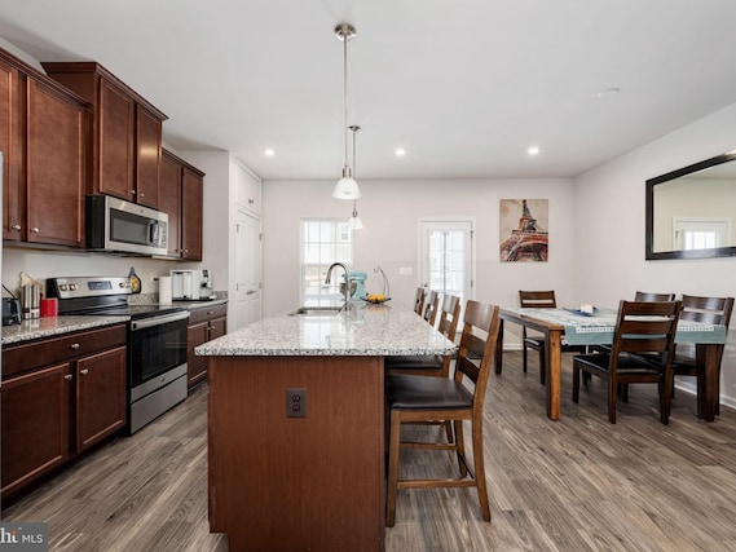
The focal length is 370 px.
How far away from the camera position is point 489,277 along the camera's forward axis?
556 cm

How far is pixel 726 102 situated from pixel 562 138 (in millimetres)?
1257

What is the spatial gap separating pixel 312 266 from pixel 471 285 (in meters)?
2.39

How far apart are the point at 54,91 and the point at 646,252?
531 cm

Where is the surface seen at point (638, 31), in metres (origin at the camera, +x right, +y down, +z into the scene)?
(1.59, -1.44, 2.18)

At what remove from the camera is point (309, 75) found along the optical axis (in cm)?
269

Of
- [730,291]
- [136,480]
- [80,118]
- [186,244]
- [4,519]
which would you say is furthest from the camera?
[186,244]

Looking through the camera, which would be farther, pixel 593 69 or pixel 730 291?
pixel 730 291

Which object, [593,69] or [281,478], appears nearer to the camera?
[281,478]

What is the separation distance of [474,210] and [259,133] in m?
3.23

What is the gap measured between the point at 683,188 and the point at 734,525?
10.1ft

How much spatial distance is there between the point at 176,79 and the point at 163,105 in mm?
542

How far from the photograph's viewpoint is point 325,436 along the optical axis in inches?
54.3

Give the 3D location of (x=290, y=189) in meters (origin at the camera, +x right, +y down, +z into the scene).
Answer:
(-1.15, -1.29, 5.58)

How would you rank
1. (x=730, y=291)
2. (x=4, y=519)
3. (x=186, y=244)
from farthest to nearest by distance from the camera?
(x=186, y=244), (x=730, y=291), (x=4, y=519)

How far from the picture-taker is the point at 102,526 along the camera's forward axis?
65.8 inches

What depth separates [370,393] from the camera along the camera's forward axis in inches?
54.2

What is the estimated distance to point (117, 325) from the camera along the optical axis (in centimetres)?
245

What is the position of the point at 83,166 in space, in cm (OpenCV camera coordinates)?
(-191, -74, 254)

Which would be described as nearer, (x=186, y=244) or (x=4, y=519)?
(x=4, y=519)

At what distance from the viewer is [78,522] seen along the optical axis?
1699mm

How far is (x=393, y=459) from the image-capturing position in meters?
1.58

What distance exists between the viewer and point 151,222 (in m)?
3.17
